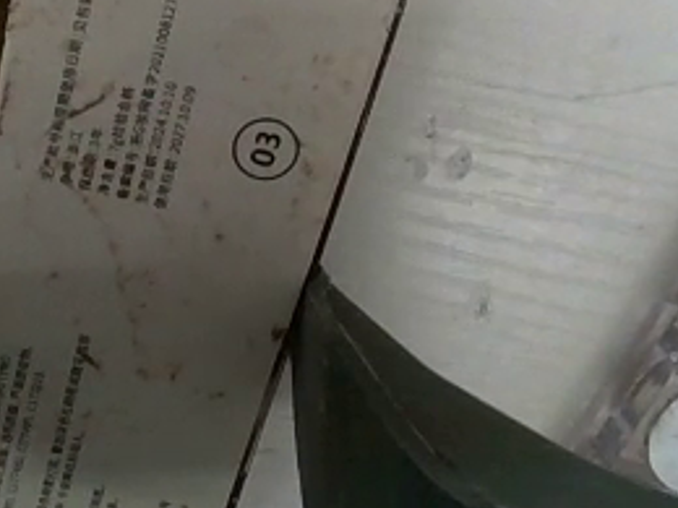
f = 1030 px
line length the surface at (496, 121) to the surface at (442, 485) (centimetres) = 7.3
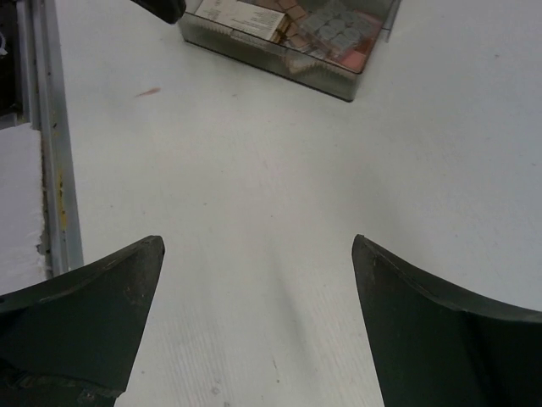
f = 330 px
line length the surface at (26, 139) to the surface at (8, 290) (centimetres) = 18.1
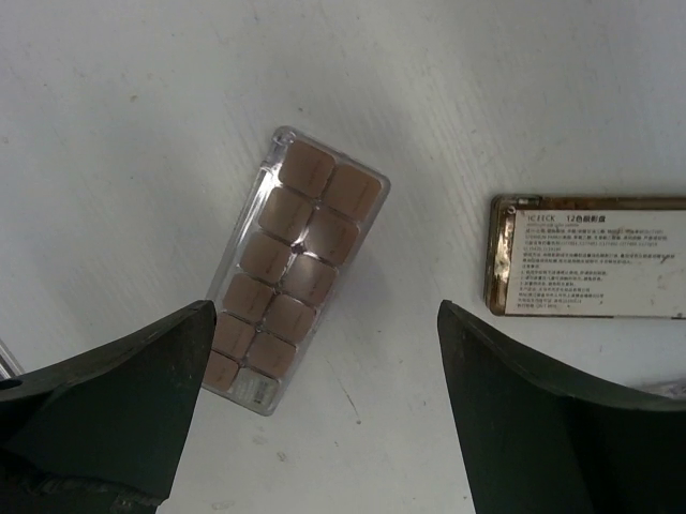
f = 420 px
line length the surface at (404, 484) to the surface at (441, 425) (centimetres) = 4.3
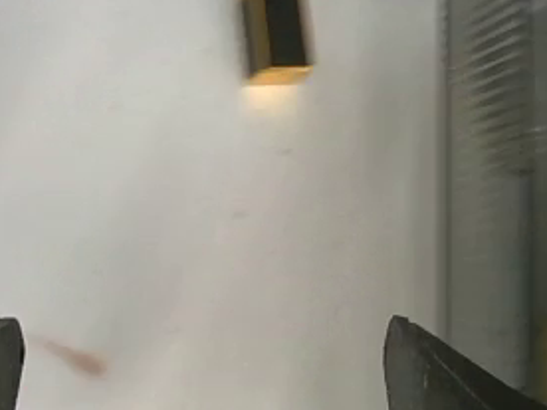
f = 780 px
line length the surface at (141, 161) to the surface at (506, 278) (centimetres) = 14.8
